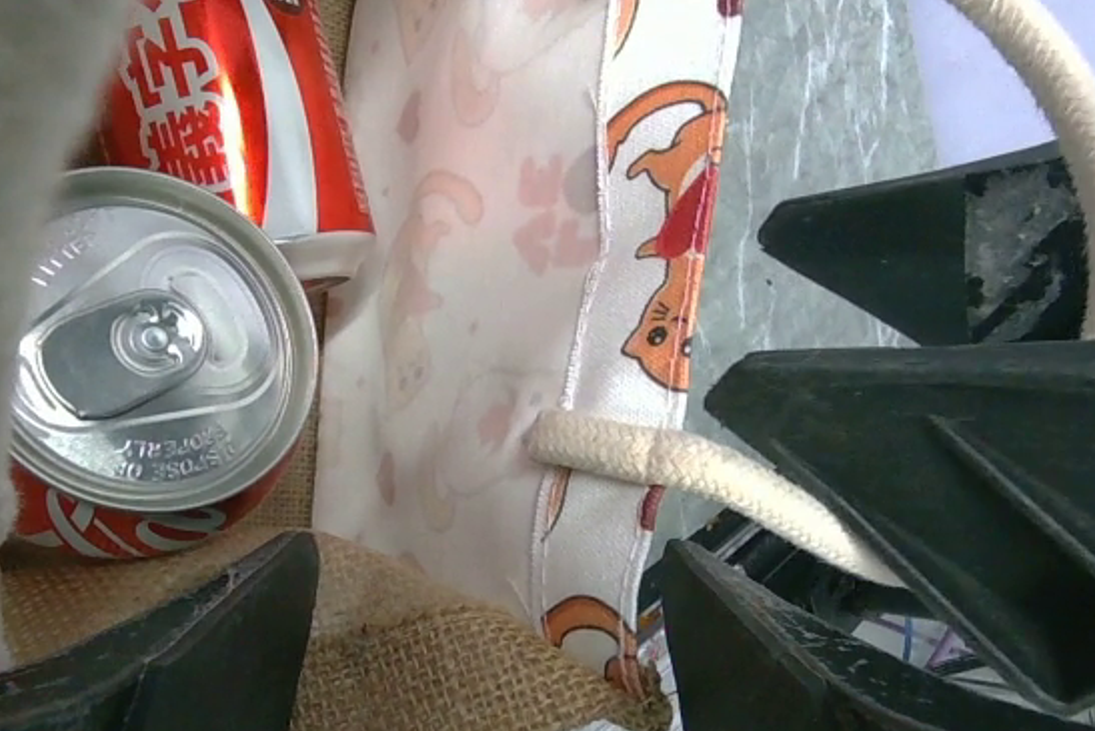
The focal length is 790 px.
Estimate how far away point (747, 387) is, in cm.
13.8
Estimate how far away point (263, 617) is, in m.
0.111
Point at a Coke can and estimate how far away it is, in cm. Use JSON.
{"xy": [223, 101], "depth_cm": 17.8}
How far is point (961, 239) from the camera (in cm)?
19.5
